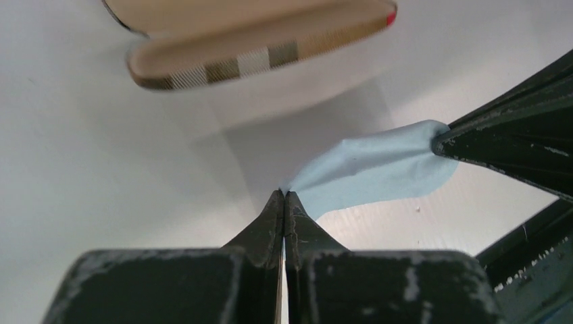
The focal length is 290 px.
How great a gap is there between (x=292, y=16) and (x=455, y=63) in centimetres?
15.1

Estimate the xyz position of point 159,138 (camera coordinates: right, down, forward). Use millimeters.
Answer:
(-82, -17, 183)

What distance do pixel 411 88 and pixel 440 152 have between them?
0.085m

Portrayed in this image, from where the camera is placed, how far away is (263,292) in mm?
49

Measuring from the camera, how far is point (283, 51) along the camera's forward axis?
5.90 inches

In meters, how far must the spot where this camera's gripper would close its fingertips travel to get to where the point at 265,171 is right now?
0.058

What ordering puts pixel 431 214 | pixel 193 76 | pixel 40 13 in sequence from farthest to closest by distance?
1. pixel 431 214
2. pixel 40 13
3. pixel 193 76

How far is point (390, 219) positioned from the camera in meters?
0.235

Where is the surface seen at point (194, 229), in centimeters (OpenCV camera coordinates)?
(-6.2, 4.3, 19.2)

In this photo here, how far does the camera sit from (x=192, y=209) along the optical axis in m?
0.191

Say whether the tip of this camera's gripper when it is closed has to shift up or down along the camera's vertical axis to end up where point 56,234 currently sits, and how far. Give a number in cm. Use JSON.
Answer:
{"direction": "down", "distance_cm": 2.4}

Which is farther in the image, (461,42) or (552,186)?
(461,42)

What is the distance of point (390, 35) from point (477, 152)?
4.72 inches

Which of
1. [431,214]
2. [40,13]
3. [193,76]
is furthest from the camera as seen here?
[431,214]

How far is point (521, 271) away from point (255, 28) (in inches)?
12.72

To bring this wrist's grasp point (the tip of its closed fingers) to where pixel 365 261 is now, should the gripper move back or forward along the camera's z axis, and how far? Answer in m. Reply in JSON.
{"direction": "back", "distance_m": 0.116}

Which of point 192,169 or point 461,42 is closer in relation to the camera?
point 192,169

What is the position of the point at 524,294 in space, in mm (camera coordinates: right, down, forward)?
(227, 126, 279)

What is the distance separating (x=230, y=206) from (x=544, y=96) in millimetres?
177

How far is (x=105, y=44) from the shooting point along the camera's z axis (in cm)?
17.3

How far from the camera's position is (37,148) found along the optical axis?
165 millimetres

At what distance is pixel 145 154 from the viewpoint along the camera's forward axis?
0.181 m

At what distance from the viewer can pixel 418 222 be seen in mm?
244

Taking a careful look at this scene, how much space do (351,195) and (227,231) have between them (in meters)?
0.087

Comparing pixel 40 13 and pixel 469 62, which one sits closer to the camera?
pixel 40 13

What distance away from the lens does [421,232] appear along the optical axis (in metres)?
0.245

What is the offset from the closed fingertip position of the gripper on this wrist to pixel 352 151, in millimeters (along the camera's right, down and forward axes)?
(39, -25, 19)
